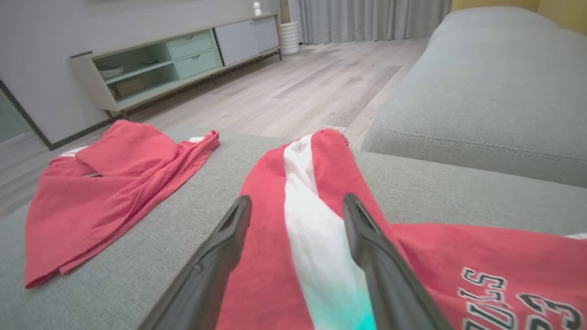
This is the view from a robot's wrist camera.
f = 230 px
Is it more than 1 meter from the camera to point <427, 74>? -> No
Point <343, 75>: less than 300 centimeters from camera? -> Yes
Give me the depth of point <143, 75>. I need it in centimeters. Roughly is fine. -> Around 179 centimeters
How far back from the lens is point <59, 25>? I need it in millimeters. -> Around 1400 millimeters
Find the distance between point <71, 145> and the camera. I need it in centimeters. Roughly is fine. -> Around 155 centimeters
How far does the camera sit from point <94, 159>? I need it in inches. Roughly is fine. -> Around 11 inches
